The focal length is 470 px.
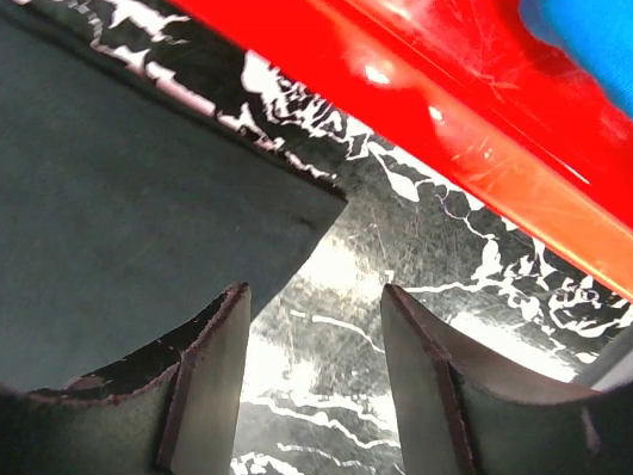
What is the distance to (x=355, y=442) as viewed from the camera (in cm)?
24.1

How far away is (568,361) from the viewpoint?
229mm

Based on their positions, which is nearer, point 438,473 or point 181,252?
point 438,473

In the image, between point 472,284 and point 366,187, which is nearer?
point 366,187

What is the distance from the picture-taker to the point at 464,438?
0.228 feet

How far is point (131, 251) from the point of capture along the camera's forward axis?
17.9cm

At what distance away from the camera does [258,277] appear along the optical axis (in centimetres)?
19.0

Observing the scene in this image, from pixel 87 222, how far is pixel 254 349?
0.283 ft

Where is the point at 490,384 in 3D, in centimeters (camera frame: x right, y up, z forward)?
(2.8, -2.3, 7.4)

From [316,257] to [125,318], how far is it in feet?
0.271

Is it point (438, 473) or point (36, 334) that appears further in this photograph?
point (36, 334)

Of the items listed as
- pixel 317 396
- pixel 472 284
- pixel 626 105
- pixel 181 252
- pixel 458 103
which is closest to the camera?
pixel 458 103

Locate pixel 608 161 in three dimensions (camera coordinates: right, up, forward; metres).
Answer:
(0.110, 0.029, 0.174)

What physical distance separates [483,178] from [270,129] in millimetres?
90

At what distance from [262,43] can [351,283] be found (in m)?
0.131

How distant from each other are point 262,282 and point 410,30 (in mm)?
108

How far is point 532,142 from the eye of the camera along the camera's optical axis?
6.59 inches

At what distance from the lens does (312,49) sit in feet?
0.257

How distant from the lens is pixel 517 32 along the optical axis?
0.491 ft

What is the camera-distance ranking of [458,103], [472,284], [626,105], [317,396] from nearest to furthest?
[458,103], [626,105], [472,284], [317,396]

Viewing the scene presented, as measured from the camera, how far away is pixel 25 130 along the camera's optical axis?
0.155m

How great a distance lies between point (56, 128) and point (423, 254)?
0.469ft

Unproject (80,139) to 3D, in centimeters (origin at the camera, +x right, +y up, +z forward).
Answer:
(-8.0, 3.3, 15.8)
